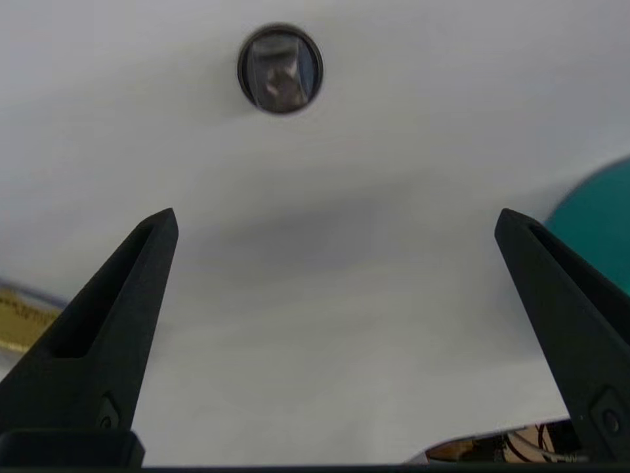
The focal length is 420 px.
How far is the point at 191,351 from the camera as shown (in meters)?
0.243

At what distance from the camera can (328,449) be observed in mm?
285

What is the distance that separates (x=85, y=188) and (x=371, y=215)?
13.6 centimetres

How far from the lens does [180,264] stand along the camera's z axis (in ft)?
0.711

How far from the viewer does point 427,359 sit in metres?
0.250

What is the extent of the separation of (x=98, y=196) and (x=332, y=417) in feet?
0.628

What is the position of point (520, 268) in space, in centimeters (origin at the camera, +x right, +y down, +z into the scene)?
(5.3, 0.8, 11.0)

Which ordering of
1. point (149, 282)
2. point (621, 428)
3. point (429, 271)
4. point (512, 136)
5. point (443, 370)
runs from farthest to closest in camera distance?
point (443, 370)
point (429, 271)
point (512, 136)
point (149, 282)
point (621, 428)

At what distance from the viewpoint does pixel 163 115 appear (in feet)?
0.599

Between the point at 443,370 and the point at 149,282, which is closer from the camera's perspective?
the point at 149,282

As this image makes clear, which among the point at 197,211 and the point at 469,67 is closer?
the point at 469,67

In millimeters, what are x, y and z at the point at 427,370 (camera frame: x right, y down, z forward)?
(68, 81, 254)

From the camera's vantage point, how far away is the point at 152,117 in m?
0.183

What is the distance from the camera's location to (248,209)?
204mm

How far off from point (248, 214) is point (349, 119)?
0.065 m

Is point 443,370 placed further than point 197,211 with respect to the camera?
Yes

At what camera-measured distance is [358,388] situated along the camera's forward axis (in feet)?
0.852

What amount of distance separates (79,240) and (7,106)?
0.066 meters

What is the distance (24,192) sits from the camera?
19.7cm

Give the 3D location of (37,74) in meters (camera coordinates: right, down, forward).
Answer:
(-0.115, -0.067, 0.174)

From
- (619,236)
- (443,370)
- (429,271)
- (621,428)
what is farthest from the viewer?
(443,370)

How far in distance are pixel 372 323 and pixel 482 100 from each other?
126 millimetres

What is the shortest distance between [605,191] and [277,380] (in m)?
0.197
